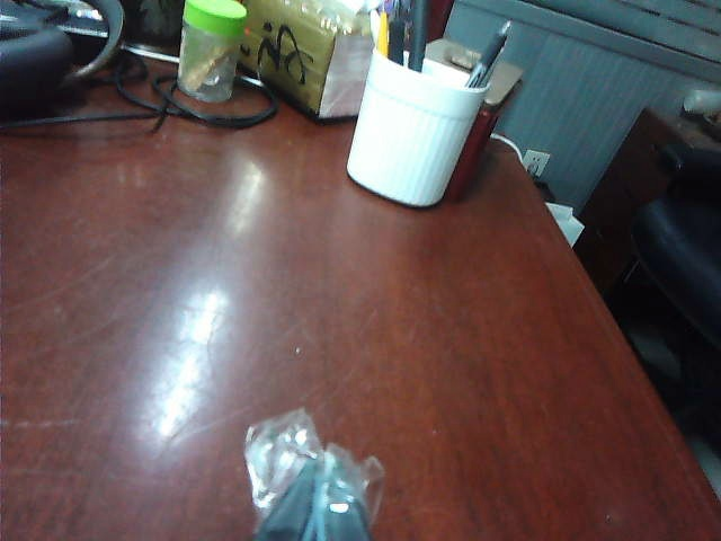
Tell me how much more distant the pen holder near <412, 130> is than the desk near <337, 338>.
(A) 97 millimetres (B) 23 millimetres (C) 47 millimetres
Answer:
(A)
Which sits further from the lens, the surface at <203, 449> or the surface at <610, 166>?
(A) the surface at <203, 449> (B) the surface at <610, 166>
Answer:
(B)
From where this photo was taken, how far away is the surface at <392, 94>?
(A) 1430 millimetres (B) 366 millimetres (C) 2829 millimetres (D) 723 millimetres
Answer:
(B)
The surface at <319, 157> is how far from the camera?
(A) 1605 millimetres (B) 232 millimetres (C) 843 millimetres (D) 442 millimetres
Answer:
(D)
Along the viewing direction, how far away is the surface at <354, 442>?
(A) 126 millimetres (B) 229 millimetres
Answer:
(B)
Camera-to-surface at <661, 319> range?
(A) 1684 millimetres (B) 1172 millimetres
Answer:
(A)
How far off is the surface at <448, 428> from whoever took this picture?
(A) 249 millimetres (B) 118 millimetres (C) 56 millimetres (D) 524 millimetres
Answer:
(A)
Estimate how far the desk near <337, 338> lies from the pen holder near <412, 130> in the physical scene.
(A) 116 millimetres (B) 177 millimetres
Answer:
(B)
